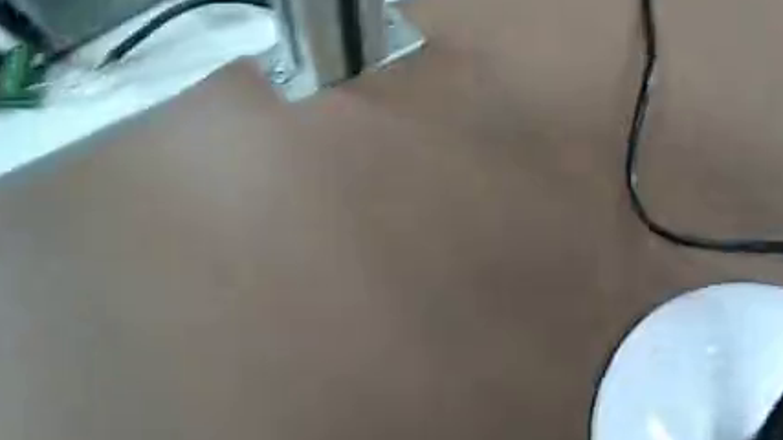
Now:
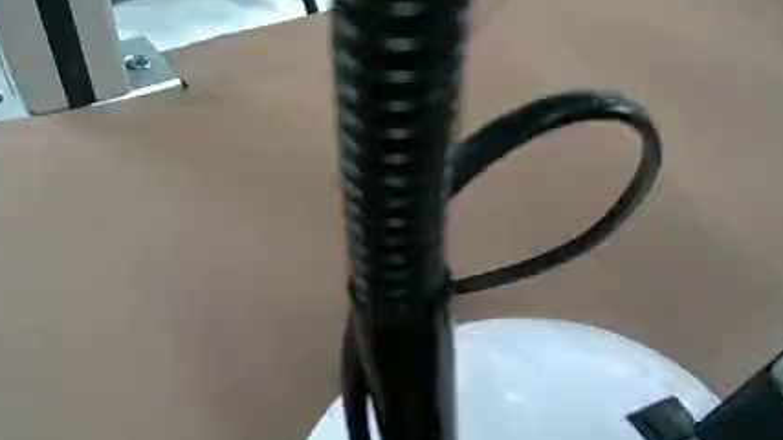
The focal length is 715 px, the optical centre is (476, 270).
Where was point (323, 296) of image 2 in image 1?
[592, 235]
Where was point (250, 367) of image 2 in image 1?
[552, 300]
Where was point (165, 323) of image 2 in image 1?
[481, 268]
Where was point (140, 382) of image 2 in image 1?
[477, 316]
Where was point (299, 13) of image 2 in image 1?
out of view
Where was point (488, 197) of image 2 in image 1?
[704, 131]
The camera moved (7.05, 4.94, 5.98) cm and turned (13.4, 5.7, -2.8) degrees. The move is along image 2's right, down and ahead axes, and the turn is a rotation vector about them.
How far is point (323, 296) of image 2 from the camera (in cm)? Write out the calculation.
Match in image 1: (592, 235)
Lens distortion: small
Without the rotation = (592, 235) rotated by (-13.4, -5.7, 2.8) degrees = (518, 407)
Disparity in x = 518 − 323 = 195 px
Pixels from centre = 518 − 476 = 42 px
Depth = (focal length × move right − pixels from centre × move ahead) ÷ disparity = (715 × 7.05 − 42 × 5.98) ÷ 195 = (5040.75 − 251.16) ÷ 195 = 4789.59 ÷ 195 = 24.6 cm
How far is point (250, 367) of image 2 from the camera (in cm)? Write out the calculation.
Match in image 1: (552, 300)
Lens distortion: small
Without the rotation = (552, 300) rotated by (-13.4, -5.7, 2.8) degrees = (476, 474)
Disparity in x = 476 − 250 = 226 px
Pixels from centre = 476 − 476 = 0 px
Depth = (focal length × move right − pixels from centre × move ahead) ÷ disparity = (715 × 7.05 − 0 × 5.98) ÷ 226 = (5040.75 − 0) ÷ 226 = 5040.75 ÷ 226 = 22.3 cm
